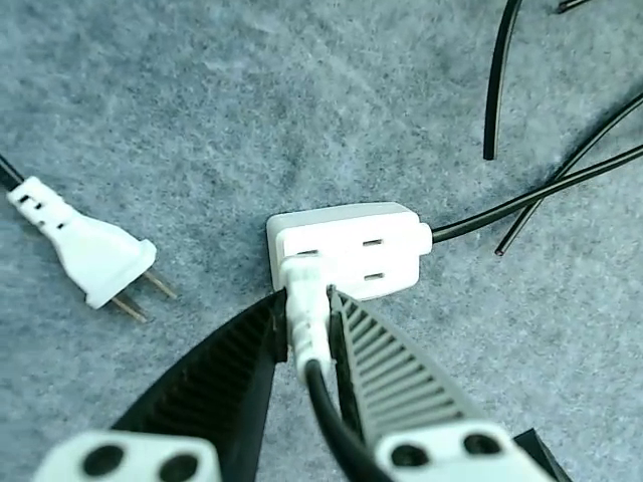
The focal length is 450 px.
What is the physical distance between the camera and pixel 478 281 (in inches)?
7.58

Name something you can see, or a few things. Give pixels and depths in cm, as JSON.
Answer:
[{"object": "loose white plug", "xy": [95, 256], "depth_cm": 13.0}, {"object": "white two-prong plug", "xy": [303, 316], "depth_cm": 11.5}, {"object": "white outlet socket", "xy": [347, 246], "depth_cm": 14.4}]

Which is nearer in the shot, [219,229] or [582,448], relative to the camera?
[219,229]

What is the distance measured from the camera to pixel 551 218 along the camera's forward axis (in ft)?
0.64

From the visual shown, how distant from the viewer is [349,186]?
6.23 inches

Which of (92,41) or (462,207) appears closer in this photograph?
(92,41)

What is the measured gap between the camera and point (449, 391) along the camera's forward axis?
0.09 m

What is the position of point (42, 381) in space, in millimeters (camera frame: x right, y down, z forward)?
(-91, 46, 149)

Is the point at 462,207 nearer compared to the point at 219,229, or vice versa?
the point at 219,229

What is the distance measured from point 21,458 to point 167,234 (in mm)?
95

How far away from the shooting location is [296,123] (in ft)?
0.47

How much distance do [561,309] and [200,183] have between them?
0.17 meters

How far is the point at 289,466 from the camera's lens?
0.642 ft

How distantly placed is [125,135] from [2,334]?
73mm

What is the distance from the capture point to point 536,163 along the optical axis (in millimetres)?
181

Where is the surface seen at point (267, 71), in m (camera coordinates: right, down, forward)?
(-0.016, -0.051, 0.137)

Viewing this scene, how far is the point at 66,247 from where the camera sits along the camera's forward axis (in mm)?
127

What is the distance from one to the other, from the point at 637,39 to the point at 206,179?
0.571ft
